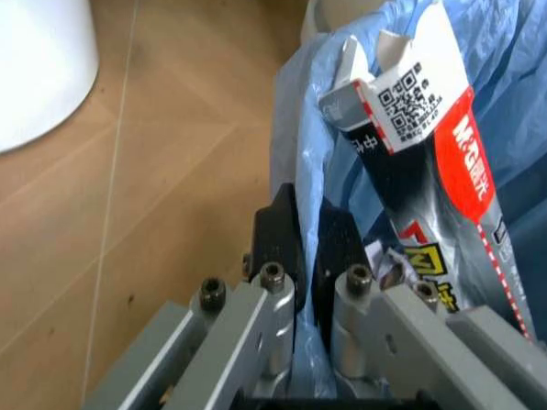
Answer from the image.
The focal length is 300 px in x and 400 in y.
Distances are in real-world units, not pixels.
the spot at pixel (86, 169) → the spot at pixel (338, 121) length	46.7 cm.
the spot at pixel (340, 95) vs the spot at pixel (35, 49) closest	The spot at pixel (340, 95).
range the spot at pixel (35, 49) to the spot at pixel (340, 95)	47.1 cm.
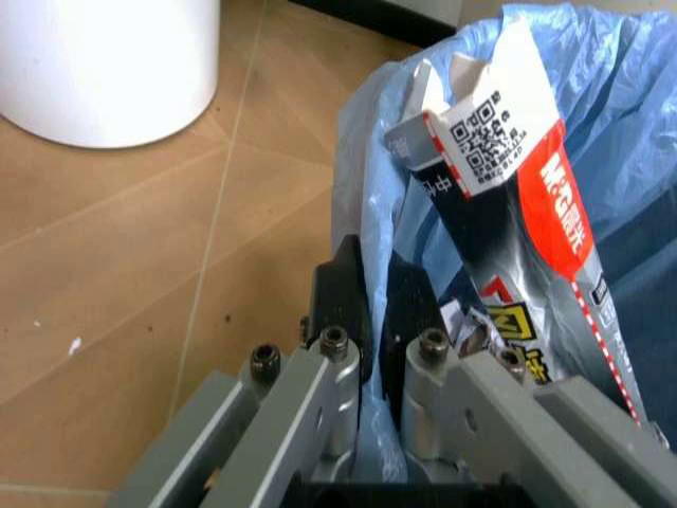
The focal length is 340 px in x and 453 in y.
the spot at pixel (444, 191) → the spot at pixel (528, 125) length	2.5 cm.
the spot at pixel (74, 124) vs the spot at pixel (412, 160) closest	The spot at pixel (412, 160).
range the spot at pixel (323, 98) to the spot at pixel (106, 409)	53.6 cm.
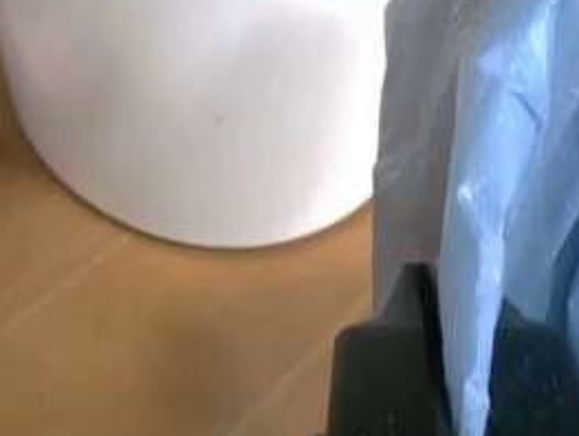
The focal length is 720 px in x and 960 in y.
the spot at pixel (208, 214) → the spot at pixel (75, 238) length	9.6 cm.
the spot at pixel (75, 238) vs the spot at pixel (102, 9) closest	The spot at pixel (102, 9).
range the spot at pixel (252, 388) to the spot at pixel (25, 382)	13.9 cm.
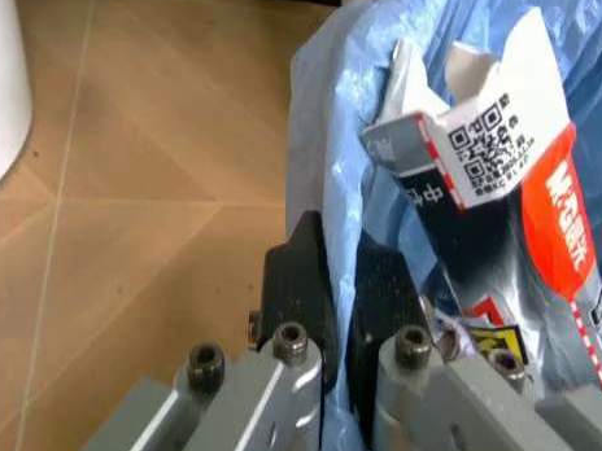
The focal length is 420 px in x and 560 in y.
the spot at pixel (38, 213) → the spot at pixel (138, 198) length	11.2 cm.
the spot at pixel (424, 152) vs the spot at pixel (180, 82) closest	The spot at pixel (424, 152).
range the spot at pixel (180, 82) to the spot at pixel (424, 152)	61.9 cm.
